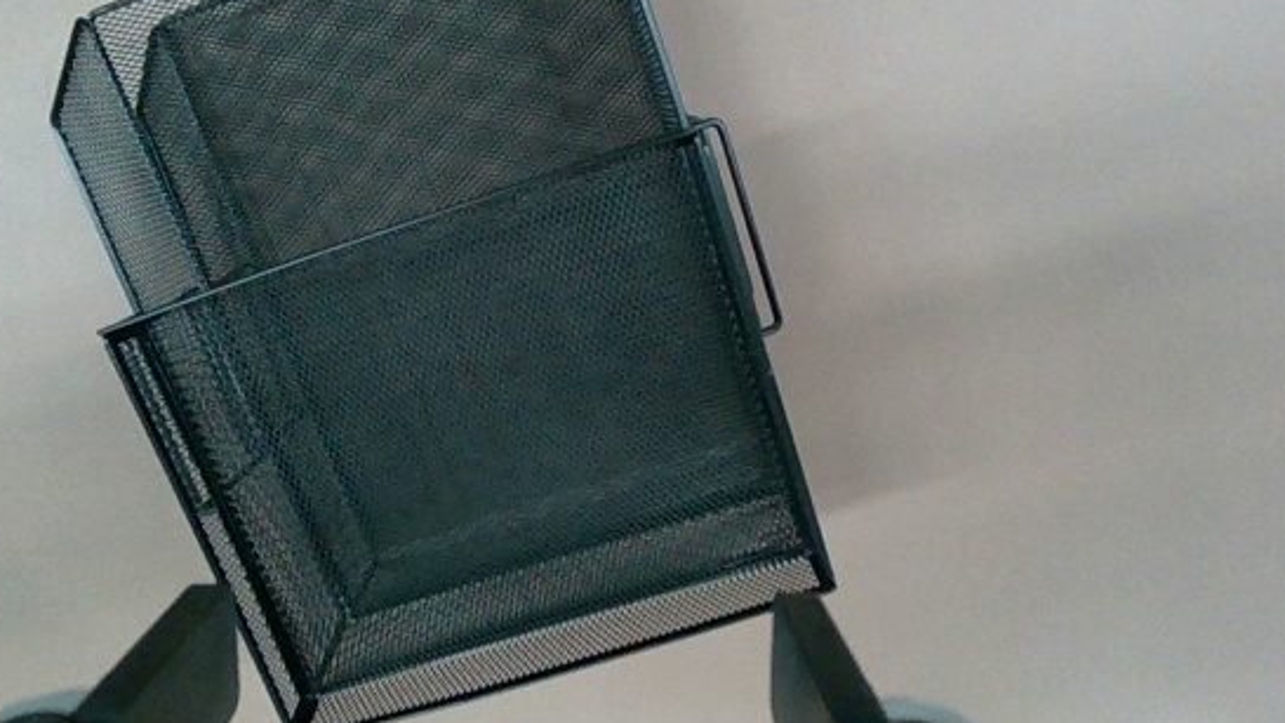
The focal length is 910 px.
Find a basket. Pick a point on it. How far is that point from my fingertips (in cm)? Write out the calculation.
Where the fingertips would meet: at (513, 613), depth ≈ 16.4 cm
Basket: at (438, 354), depth ≈ 50.4 cm
Forward = object depth − fingertip depth = 50.4 − 16.4 = 34.0 cm
Right of the fingertips ≈ -6.3 cm
Down from the fingertips ≈ -2.0 cm
Distance = √(forward² + right² + down²) = √(34.0² + (-6.3)² + (-2.0)²) = 34.6 cm
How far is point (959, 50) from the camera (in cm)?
47.3
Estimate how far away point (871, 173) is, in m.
0.486
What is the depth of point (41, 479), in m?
0.534
